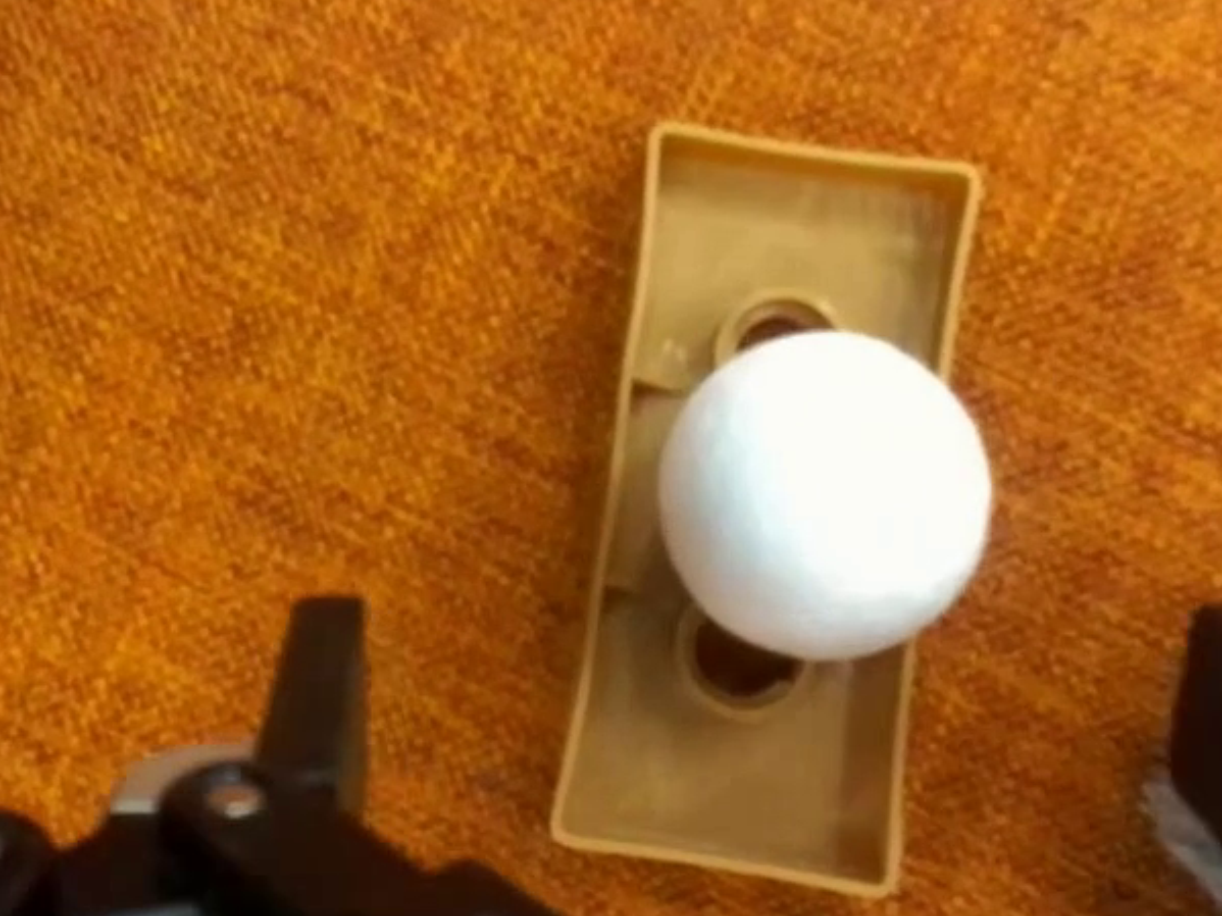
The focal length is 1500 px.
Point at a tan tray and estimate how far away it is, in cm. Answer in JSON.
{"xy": [733, 759], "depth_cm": 19.1}
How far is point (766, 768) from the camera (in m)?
0.191
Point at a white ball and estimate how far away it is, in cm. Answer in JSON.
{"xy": [823, 480], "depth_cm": 15.6}
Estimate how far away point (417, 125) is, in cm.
20.2
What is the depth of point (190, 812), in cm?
11.3
